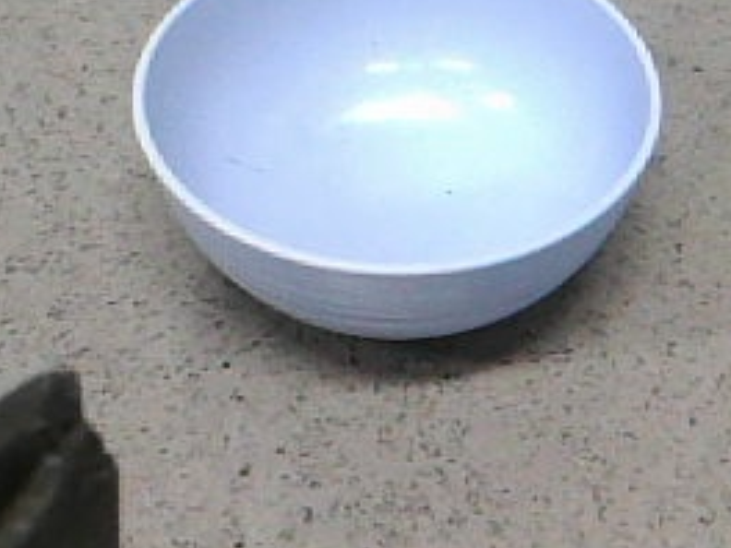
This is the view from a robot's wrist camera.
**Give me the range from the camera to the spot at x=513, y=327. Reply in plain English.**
The spot at x=513, y=327 lies at roughly 36.1 cm from the camera.

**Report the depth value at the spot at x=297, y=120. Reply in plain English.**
Seen from the camera, the spot at x=297, y=120 lies at a depth of 39.5 cm.

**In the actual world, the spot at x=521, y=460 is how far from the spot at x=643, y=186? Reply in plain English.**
The spot at x=521, y=460 and the spot at x=643, y=186 sit about 10.6 cm from each other.

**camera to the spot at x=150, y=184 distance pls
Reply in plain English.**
The spot at x=150, y=184 sits 40.1 cm from the camera.

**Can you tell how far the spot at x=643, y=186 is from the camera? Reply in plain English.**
The spot at x=643, y=186 is at a depth of 39.7 cm.

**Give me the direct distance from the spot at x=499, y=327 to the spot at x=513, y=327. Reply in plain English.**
The spot at x=499, y=327 and the spot at x=513, y=327 sit about 0.4 cm from each other.

